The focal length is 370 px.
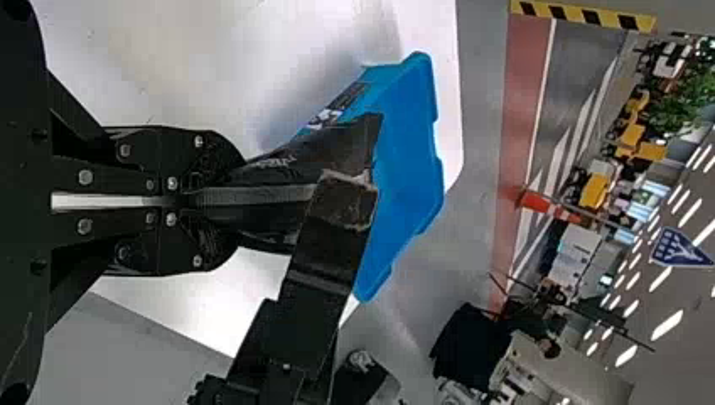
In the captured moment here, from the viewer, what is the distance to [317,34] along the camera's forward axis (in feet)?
1.279

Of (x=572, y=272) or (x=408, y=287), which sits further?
(x=572, y=272)

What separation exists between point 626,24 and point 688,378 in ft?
17.422

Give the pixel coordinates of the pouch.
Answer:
[260, 181]

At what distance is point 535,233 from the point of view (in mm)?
6559

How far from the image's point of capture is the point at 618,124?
819.8cm

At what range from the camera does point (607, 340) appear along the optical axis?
6820mm

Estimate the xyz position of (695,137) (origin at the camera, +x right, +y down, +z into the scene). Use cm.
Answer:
(751.5, -142.0, 805.0)

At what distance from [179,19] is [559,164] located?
6.533 meters

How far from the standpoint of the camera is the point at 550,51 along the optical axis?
11.116 feet

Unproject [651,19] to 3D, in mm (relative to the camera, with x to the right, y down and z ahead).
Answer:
(1554, -963, 1914)

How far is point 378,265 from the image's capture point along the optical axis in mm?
594

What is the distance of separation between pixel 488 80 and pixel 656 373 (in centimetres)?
566.7

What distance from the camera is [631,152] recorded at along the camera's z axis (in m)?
7.916

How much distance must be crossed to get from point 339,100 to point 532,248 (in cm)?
694.3

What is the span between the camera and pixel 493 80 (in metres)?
2.685

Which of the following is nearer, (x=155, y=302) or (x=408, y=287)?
(x=155, y=302)

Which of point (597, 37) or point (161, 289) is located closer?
point (161, 289)
